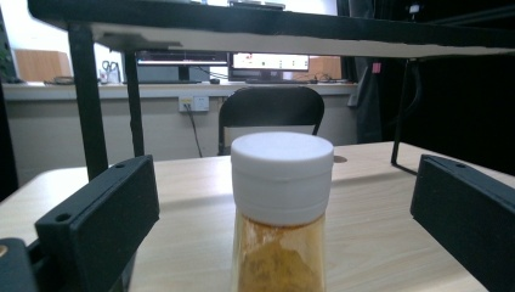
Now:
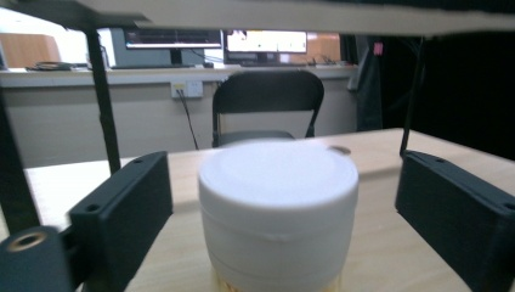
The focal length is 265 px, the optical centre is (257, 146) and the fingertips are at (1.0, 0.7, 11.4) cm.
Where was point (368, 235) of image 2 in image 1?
[357, 225]
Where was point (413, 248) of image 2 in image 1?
[395, 235]
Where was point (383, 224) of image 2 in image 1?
[371, 217]
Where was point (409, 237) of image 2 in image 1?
[393, 228]
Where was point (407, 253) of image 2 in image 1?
[389, 239]
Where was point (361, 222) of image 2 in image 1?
[352, 215]
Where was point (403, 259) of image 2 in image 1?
[386, 243]
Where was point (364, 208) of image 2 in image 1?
[356, 205]
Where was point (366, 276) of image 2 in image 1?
[352, 254]
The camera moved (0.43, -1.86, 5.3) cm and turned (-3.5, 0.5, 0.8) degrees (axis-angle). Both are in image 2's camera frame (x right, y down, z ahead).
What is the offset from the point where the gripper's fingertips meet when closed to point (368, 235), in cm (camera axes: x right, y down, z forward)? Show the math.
Match in image 1: (357, 225)
Lens distortion: small
With the camera's turn undone = (357, 225) rotated by (3.5, -0.5, -0.8) degrees = (354, 206)
Disparity in y = 206 − 235 = -29 px
Pixels from centre = 206 − 146 = 60 px
Depth = (focal length × move down − pixels from centre × move ahead) / disparity = (265 × (-1.86) − 60 × 5.3) / (-29) = (-492.9 − 318) / (-29) = -810.9 / (-29) = 28.0 cm
Right of the camera = (x − centre x) × depth / focal length = (368 − 257) × 28.0 / 265 = 11.7 cm
Down from the camera = (y − centre y) × depth / focal length = (235 − 146) × 28.0 / 265 = 9.4 cm
From the fingertips = (right, down, depth) − fingertips = (11.7, 9.4, 28.0) − (1.0, 0.7, 11.4) = (10.7, 8.7, 16.6) cm
Between the fingers? no
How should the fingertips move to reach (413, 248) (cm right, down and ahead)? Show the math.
Match in image 1: (395, 235)
Lens distortion: small
With the camera's turn undone = (395, 235) rotated by (3.5, -0.5, -0.8) degrees = (391, 215)
Disparity in y = 215 − 248 = -33 px
Pixels from centre = 215 − 146 = 69 px
Depth = (focal length × move down − pixels from centre × move ahead) / disparity = (265 × (-1.86) − 69 × 5.3) / (-33) = (-492.9 − 365.7) / (-33) = -858.6 / (-33) = 26.0 cm
Right of the camera ≈ 15.5 cm
Down from the camera ≈ 10.1 cm
From the fingertips = (right, down, depth) − fingertips = (15.5, 10.1, 26.0) − (1.0, 0.7, 11.4) = (14.5, 9.4, 14.6) cm
Between the fingers? no
